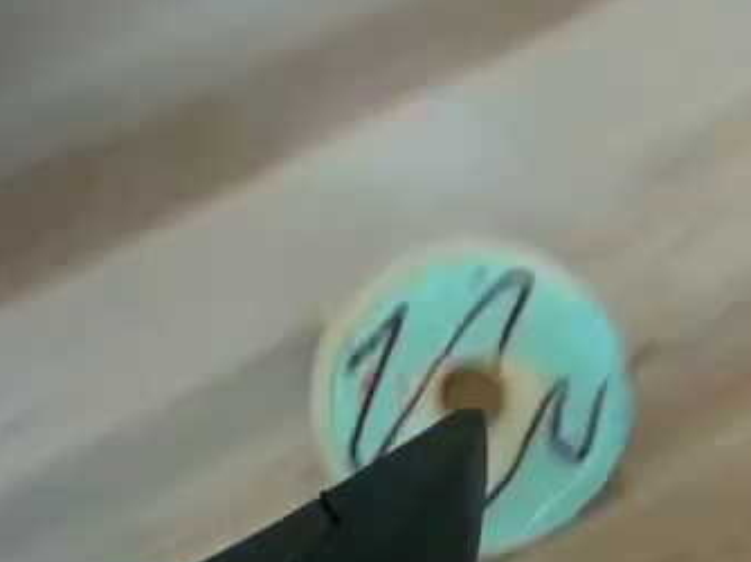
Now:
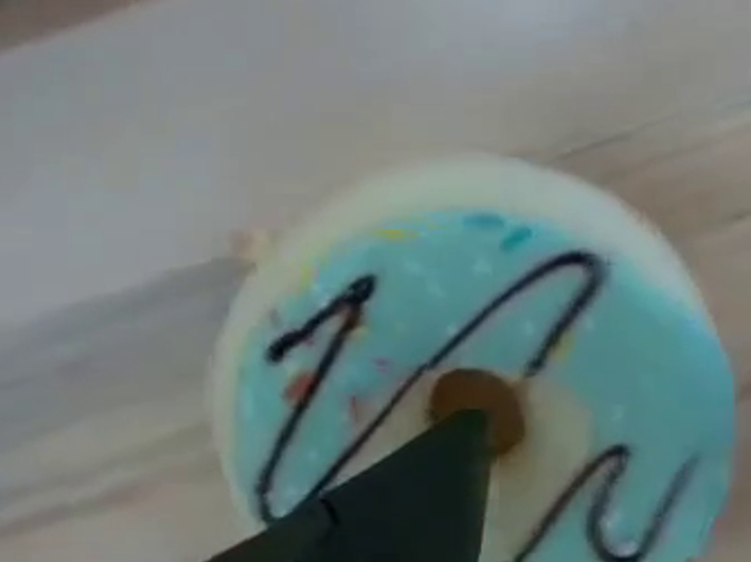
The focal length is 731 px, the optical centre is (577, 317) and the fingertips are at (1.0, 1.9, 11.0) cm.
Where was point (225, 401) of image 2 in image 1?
[321, 404]
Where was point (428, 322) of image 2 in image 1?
[438, 329]
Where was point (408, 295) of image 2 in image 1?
[423, 315]
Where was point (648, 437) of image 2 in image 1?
[574, 376]
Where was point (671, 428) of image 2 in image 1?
[585, 369]
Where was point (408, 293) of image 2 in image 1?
[423, 313]
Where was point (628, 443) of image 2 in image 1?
[564, 379]
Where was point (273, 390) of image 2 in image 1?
[352, 387]
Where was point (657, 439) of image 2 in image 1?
[579, 377]
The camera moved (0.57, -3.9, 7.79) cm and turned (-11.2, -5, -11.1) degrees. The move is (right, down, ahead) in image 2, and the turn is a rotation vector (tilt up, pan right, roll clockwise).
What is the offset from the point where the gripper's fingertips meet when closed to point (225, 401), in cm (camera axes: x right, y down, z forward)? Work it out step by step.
In image 1: (321, 404)
Lens distortion: small
Without the rotation = (321, 404) rotated by (11.2, 5, 11.1) degrees = (392, 217)
Disparity in y = 217 - 401 = -184 px
Pixels from centre = 217 - 317 = -100 px
Depth = (focal length · move down - pixels from centre · move ahead) / disparity = (731 · (-3.9) - (-100) · 7.79) / (-184) = (-2850.9 - (-779)) / (-184) = -2071.9 / (-184) = 11.3 cm
Right of the camera = (x - centre x) · depth / focal length = (225 - 577) · 11.3 / 731 = -5.4 cm
Down from the camera = (y - centre y) · depth / focal length = (401 - 317) · 11.3 / 731 = 1.3 cm
Offset = (right, down, depth) - fingertips = (-5.4, 1.3, 11.3) - (1.0, 1.9, 11.0) = (-6.4, -0.6, 0.3) cm
Would closing now pinch that exact spot? no
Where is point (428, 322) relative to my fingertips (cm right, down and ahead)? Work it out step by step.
In image 1: (438, 329)
Lens distortion: small
Without the rotation = (438, 329) rotated by (11.2, 5, 11.1) degrees = (515, 165)
Disparity in y = 165 - 322 = -157 px
Pixels from centre = 165 - 317 = -152 px
Depth = (focal length · move down - pixels from centre · move ahead) / disparity = (731 · (-3.9) - (-152) · 7.79) / (-157) = (-2850.9 - (-1184.08)) / (-157) = -1666.82 / (-157) = 10.6 cm
Right of the camera = (x - centre x) · depth / focal length = (428 - 577) · 10.6 / 731 = -2.2 cm
Down from the camera = (y - centre y) · depth / focal length = (322 - 317) · 10.6 / 731 = 0.1 cm
Offset = (right, down, depth) - fingertips = (-2.2, 0.1, 10.6) - (1.0, 1.9, 11.0) = (-3.2, -1.8, -0.4) cm
Would closing now pinch that exact spot? no
